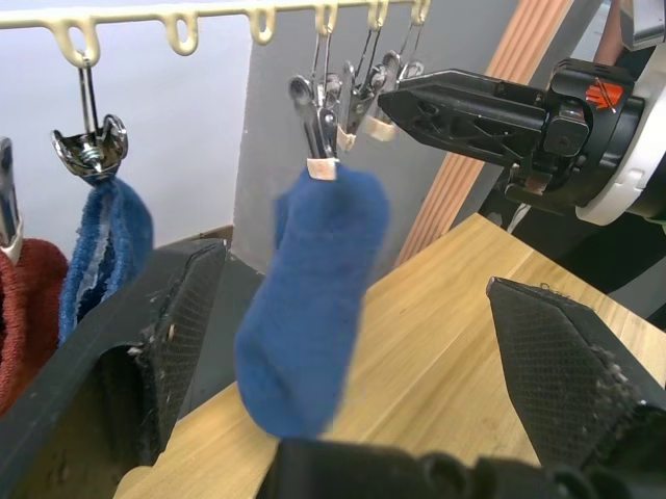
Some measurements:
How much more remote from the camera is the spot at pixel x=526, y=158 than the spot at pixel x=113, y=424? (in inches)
3.8 in

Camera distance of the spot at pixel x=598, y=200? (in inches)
6.1 in

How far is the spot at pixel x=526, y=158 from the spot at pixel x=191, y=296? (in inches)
5.5 in

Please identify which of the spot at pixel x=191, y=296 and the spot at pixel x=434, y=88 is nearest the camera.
the spot at pixel x=191, y=296

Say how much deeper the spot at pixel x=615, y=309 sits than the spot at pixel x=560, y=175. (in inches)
12.0 in

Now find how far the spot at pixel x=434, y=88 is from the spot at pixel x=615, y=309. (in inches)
17.2 in

